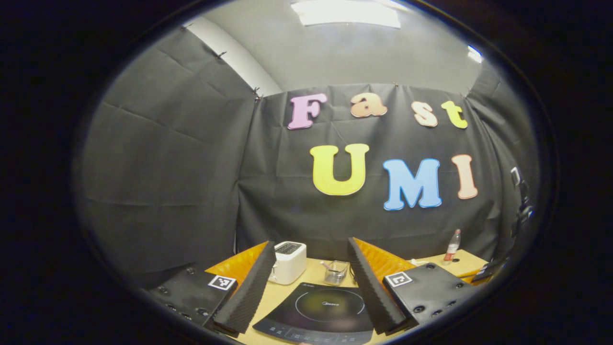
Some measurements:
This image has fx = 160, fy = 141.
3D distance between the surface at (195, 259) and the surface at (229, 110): 1152 mm
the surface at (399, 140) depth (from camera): 806 mm
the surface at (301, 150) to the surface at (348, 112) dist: 455 mm
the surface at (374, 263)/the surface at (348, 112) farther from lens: the surface at (348, 112)
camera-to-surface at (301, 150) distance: 1002 mm
